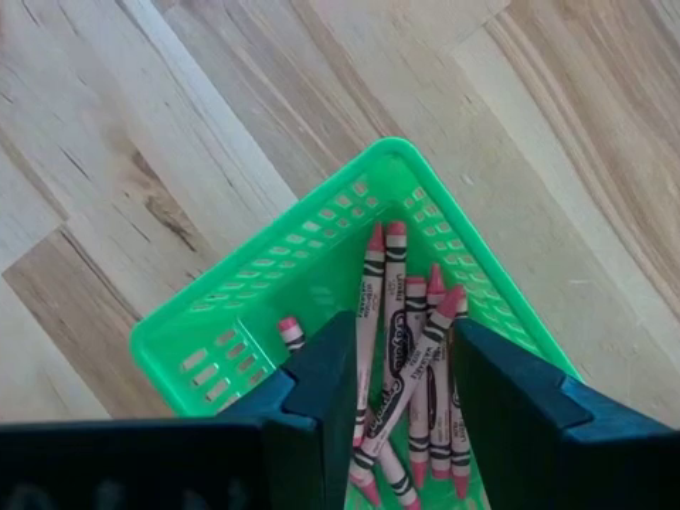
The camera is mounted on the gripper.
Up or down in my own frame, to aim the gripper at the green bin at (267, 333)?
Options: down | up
down
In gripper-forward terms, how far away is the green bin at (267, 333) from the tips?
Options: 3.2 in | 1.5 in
3.2 in
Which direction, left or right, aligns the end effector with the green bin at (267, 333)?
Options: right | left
left
